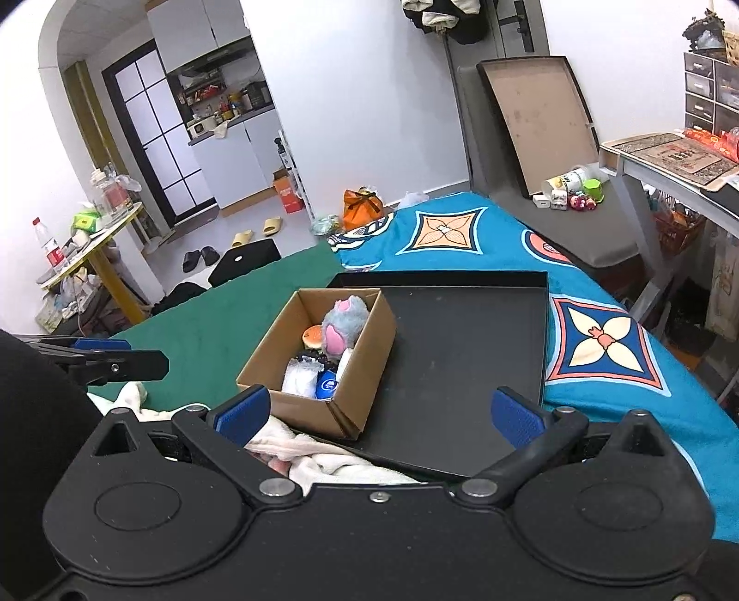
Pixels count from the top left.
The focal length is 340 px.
Query: Find how much deeper the point at <184, 278> is than the point at <221, 364> in this image. Round it. Say it as you would aloud.
Result: one hundred forty-three centimetres
Query: Find how much deeper the point at <119, 121> is than the point at <468, 51> in this image. Round it. Say it as you would aloud.
Result: ninety-seven centimetres
Query: Find how much deeper the point at <442, 93> is than the point at <623, 205> in this image. Round it. Say it as you would aloud.
Result: one hundred six centimetres
